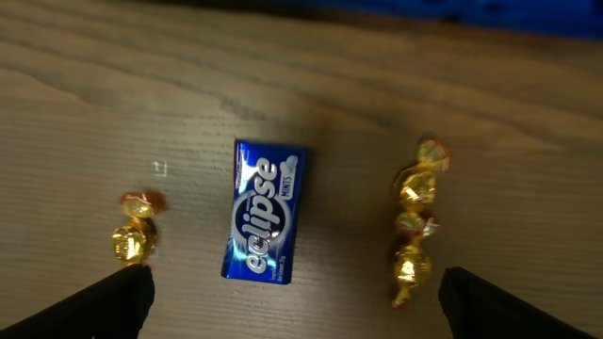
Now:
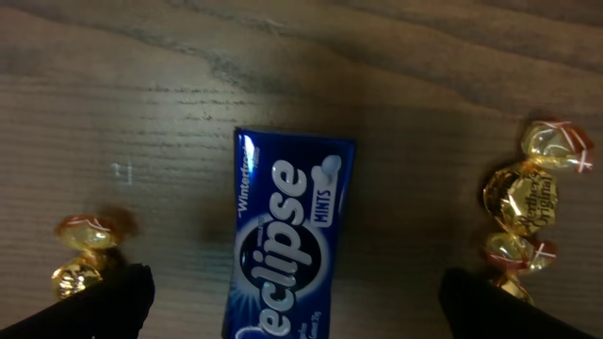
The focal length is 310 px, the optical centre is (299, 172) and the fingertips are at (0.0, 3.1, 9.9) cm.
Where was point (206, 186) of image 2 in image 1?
[214, 178]
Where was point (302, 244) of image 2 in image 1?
[273, 210]
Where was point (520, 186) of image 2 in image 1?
[412, 179]
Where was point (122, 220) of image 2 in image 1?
[158, 199]
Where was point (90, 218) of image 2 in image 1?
[140, 195]
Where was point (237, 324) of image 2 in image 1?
[231, 265]
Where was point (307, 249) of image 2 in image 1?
[277, 213]
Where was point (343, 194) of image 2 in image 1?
[300, 180]
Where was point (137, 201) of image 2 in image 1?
[168, 187]
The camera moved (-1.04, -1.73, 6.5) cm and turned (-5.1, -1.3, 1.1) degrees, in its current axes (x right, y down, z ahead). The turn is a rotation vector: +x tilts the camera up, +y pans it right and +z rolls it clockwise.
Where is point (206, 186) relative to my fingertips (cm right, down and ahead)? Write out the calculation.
Match in image 1: (214, 178)
Lens distortion: small
With the camera's turn undone = (214, 178) rotated by (5.1, 1.3, -1.1) degrees = (221, 152)
Shift in y = 152 - 186 = -34 px
Pixels from centre = 152 - 172 = -20 px
Depth = (focal length × move down - pixels from centre × move ahead) / shift = (310 × (-1.73) - (-20) × 6.5) / (-34) = (-536.3 - (-130)) / (-34) = -406.3 / (-34) = 12.0 cm
Right of the camera = (x - centre x) × depth / focal length = (206 - 299) × 12.0 / 310 = -3.6 cm
Down from the camera = (y - centre y) × depth / focal length = (186 - 172) × 12.0 / 310 = 0.5 cm
From the fingertips = (right, down, depth) - fingertips = (-3.6, 0.5, 12.0) - (0.0, 3.1, 9.9) = (-3.6, -2.6, 2.1) cm
Between the fingers? no
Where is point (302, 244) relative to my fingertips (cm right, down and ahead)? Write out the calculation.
Match in image 1: (273, 210)
Lens distortion: small
With the camera's turn undone = (273, 210) rotated by (5.1, 1.3, -1.1) degrees = (281, 183)
Shift in y = 183 - 244 = -61 px
Pixels from centre = 183 - 172 = 11 px
Depth = (focal length × move down - pixels from centre × move ahead) / shift = (310 × (-1.73) - 11 × 6.5) / (-61) = (-536.3 - 71.5) / (-61) = -607.8 / (-61) = 10.0 cm
Right of the camera = (x - centre x) × depth / focal length = (302 - 299) × 10.0 / 310 = 0.1 cm
Down from the camera = (y - centre y) × depth / focal length = (244 - 172) × 10.0 / 310 = 2.3 cm
From the fingertips = (right, down, depth) - fingertips = (0.1, 2.3, 10.0) - (0.0, 3.1, 9.9) = (0.1, -0.8, 0.1) cm
Between the fingers? yes
